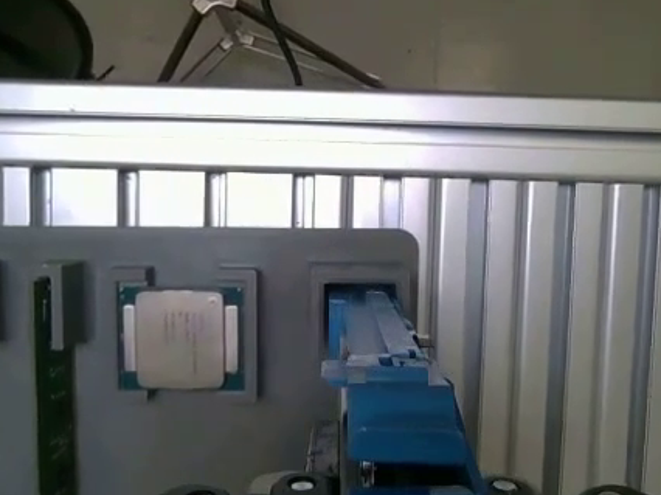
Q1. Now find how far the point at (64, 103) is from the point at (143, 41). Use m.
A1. 0.864

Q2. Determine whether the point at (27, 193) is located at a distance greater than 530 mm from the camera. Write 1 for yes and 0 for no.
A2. 0

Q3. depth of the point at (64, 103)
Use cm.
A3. 27.0

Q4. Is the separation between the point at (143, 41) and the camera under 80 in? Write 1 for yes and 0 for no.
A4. 1

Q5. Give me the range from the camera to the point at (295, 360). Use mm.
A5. 269

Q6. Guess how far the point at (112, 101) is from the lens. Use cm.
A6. 27.1

